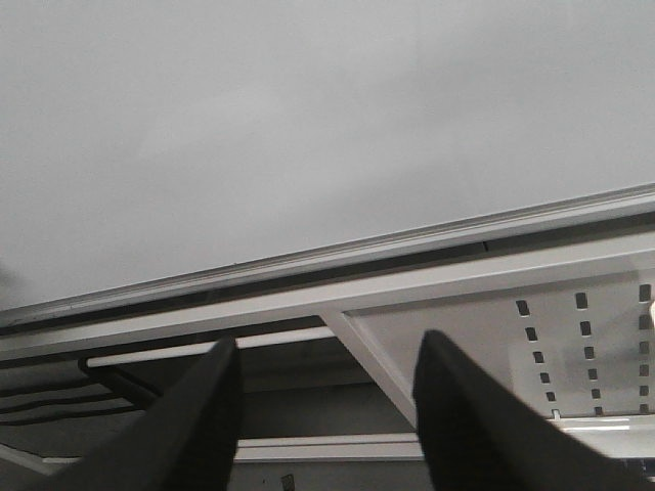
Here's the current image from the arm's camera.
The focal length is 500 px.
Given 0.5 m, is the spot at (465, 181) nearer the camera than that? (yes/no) yes
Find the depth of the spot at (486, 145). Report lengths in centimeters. 26.6 cm
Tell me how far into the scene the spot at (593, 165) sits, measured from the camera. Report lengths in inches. 10.6 in
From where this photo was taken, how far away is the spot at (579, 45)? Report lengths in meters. 0.221 m
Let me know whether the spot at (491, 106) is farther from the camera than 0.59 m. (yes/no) no
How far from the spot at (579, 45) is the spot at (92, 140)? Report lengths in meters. 0.255 m
